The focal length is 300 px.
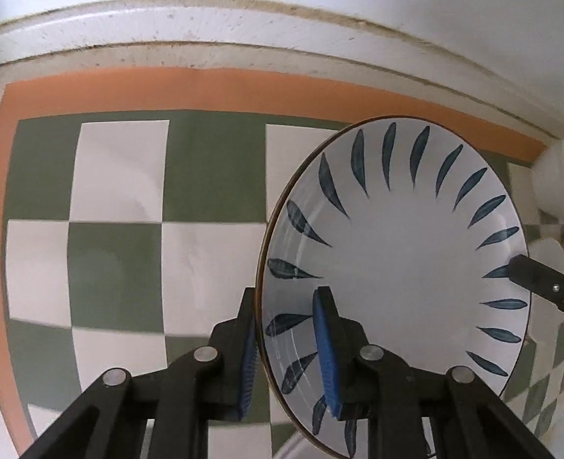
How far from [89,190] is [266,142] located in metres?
0.141

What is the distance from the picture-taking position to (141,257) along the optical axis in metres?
0.196

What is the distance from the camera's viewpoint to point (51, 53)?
18.3 centimetres

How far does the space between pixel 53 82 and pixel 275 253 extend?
9.69 inches

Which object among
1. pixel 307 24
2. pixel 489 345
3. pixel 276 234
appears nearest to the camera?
pixel 276 234

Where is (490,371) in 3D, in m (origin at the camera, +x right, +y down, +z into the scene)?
(0.133, 0.094, 0.144)

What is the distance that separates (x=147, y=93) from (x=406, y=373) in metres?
0.242

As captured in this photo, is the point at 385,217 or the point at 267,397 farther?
the point at 267,397

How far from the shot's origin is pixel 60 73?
0.185m

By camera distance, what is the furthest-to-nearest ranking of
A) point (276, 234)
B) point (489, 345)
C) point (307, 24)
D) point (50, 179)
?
point (307, 24) > point (50, 179) > point (489, 345) > point (276, 234)

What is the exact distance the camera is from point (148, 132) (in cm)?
20.2

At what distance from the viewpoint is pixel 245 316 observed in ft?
0.330

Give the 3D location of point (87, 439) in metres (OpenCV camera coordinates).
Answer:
(-0.048, 0.052, 0.049)

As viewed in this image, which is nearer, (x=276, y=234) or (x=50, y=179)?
(x=276, y=234)

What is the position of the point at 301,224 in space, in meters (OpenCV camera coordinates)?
(0.009, -0.002, 0.131)

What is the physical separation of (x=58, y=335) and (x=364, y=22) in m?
0.358

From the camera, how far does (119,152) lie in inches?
7.71

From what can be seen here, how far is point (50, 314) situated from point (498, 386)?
32.0 cm

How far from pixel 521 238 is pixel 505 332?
63 mm

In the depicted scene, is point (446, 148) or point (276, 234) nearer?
point (276, 234)

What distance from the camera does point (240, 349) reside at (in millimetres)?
84

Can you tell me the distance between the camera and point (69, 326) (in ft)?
0.581

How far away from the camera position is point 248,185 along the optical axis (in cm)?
21.8
